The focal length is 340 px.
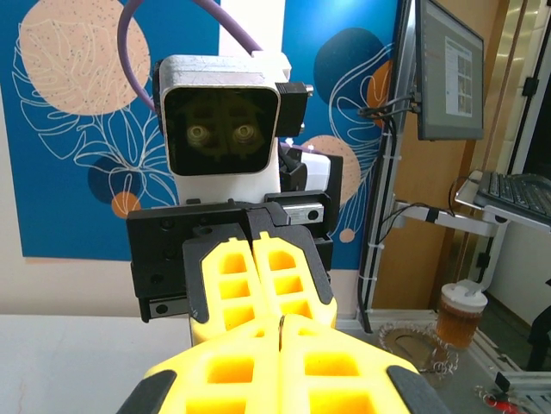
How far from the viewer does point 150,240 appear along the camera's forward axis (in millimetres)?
146

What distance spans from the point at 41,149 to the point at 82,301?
0.354 meters

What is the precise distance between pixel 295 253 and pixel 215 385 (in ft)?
0.254

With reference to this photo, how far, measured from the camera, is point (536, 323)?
4.723ft

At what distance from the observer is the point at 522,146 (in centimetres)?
217.9

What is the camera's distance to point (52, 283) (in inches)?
30.27

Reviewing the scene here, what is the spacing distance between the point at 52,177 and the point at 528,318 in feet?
9.307

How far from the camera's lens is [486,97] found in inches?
34.92

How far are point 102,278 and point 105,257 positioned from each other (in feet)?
0.173

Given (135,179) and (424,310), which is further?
(424,310)

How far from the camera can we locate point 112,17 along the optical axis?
62.7 centimetres

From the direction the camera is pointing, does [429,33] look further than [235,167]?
Yes

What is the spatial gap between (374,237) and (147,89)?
574 millimetres

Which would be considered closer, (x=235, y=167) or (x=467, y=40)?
(x=235, y=167)

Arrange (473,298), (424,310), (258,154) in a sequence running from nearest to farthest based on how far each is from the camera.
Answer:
(258,154), (473,298), (424,310)

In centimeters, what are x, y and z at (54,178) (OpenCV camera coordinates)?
(-46.7, -6.0, 70.8)

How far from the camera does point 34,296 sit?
77.5 cm

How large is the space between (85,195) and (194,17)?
1.401 ft

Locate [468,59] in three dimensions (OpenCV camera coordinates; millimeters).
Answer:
(394, -301, 686)

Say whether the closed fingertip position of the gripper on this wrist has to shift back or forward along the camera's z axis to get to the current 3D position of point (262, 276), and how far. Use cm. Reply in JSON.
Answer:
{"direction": "forward", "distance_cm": 3.2}

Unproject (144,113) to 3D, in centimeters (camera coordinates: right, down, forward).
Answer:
(-26.7, -18.9, 68.4)

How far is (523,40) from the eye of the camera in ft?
2.768

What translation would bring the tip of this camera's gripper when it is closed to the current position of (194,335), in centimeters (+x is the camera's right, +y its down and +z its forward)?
(-2.8, 0.7, 1.6)

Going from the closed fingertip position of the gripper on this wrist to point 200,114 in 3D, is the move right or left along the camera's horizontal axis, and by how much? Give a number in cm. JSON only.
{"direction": "left", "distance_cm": 2.8}

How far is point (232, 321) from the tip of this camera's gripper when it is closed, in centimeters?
2.7

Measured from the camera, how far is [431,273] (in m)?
1.087

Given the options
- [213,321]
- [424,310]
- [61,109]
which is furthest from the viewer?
[424,310]
